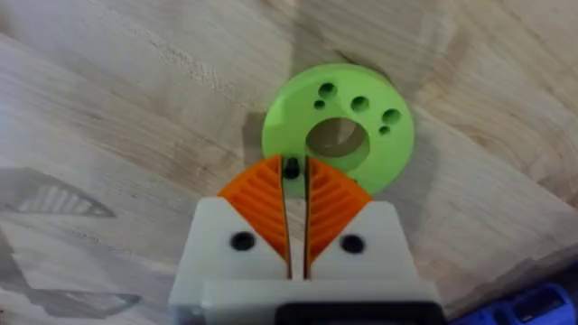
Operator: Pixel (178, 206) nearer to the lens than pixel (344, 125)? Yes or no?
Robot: no
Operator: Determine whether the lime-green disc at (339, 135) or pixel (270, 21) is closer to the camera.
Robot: pixel (270, 21)
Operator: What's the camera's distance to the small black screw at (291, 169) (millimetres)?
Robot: ~205 millimetres
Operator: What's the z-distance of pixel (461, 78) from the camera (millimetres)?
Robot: ~191 millimetres
